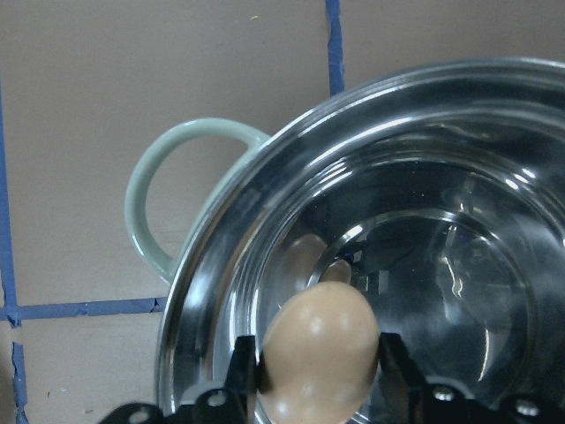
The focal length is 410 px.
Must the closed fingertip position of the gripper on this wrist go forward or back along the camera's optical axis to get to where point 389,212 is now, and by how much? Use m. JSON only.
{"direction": "forward", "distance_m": 0.071}

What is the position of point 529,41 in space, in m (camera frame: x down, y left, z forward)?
(-0.115, -0.163, 0.272)

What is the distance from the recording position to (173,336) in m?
0.155

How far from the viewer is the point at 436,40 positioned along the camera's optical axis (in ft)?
0.902

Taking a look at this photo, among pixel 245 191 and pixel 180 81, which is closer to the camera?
pixel 245 191

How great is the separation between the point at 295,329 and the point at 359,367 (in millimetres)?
26

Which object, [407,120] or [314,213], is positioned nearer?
[407,120]

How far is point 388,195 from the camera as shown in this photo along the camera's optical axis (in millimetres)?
224

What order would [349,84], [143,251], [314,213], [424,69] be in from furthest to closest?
[349,84] → [314,213] → [143,251] → [424,69]

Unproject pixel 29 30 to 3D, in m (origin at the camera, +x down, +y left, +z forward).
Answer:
(-0.130, 0.181, 0.289)

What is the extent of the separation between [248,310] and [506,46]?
241mm

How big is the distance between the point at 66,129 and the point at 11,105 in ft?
0.147

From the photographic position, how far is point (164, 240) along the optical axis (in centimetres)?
28.7

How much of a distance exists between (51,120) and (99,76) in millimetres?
46

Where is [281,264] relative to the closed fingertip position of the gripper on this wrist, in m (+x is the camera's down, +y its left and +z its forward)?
(-0.031, 0.014, 0.054)

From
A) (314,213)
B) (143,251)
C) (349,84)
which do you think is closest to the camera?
(143,251)

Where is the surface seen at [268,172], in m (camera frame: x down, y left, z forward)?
(-0.016, 0.006, 0.156)

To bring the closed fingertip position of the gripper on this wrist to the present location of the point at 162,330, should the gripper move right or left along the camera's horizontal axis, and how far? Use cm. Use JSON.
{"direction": "left", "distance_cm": 5.8}

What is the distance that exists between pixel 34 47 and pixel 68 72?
3.1cm

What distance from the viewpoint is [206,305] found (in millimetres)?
162

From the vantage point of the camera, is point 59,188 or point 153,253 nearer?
point 153,253

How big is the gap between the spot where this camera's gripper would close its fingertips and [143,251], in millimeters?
81

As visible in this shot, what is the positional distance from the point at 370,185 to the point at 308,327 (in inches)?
3.89

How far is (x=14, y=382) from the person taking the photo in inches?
11.59

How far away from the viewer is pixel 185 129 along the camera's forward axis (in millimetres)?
167

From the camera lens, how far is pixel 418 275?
23.8 cm

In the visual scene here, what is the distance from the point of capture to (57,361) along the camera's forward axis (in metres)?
0.292
